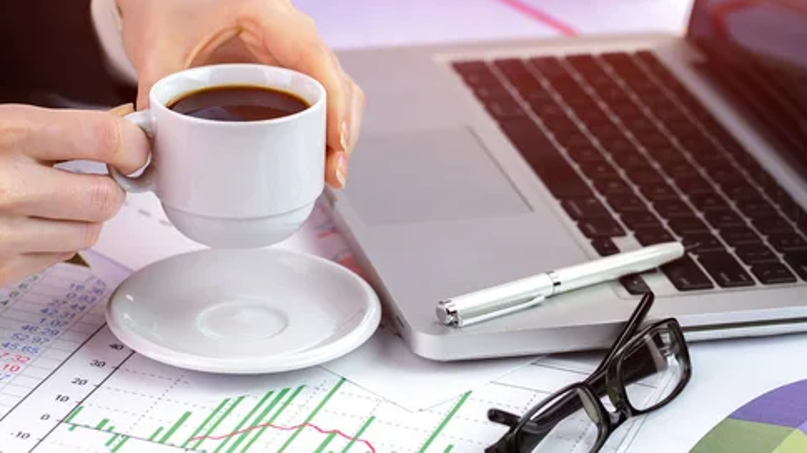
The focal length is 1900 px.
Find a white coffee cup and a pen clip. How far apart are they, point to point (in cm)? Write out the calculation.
White coffee cup: at (233, 159), depth ≈ 80.5 cm
Pen clip: at (490, 313), depth ≈ 84.2 cm
Difference in the image plane ≈ 13.1 cm
Depth difference = 84.2 - 80.5 = 3.7 cm
Distance = sqrt(difference in the image plane^2 + depth difference^2) = sqrt(13.1^2 + 3.7^2) = 13.6 cm
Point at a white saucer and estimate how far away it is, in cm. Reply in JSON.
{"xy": [243, 312], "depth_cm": 85.8}
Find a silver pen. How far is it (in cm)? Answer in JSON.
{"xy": [549, 285], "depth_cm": 85.6}
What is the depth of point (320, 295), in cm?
87.0
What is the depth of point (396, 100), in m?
1.090
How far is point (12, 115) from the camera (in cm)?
79.2
